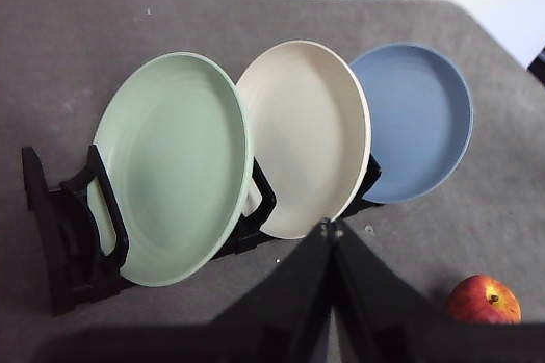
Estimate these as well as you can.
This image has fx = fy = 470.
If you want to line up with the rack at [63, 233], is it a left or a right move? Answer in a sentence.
Relative to the gripper, the rack at [63, 233] is on the left.
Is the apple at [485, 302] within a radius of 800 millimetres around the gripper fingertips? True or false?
true
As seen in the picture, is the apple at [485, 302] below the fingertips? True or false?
True.
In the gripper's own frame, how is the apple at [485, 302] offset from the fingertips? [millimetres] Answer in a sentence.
It's 154 millimetres right, 248 millimetres down and 274 millimetres forward in the gripper's frame.
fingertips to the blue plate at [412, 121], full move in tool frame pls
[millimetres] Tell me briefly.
It's 97 millimetres right, 105 millimetres down and 418 millimetres forward.
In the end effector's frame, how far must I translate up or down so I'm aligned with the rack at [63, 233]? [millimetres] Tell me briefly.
It's 152 millimetres down in the gripper's frame.
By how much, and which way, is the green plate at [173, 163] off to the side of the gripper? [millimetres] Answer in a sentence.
To line the gripper up with the green plate at [173, 163], it needs to move 139 millimetres left.
